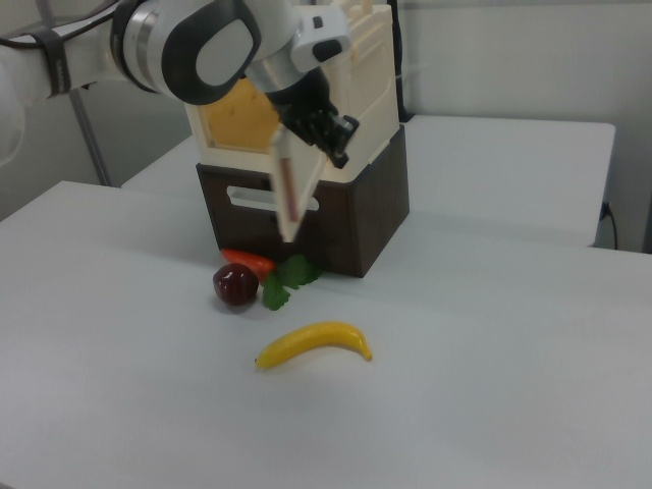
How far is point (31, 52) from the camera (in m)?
0.589
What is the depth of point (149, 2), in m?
0.634
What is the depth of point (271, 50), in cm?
66.7
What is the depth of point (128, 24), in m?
0.627
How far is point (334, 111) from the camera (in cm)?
76.8
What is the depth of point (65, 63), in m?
0.621
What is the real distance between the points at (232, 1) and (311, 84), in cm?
15.0
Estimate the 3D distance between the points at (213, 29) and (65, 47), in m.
0.155
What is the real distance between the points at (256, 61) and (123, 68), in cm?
14.0
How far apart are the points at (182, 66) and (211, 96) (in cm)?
4.5
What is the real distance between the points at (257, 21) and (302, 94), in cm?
11.2
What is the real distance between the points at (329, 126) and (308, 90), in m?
0.066
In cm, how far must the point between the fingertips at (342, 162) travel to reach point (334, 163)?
1.6
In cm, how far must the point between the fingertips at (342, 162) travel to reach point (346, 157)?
1.8
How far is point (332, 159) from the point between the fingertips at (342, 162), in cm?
2.2
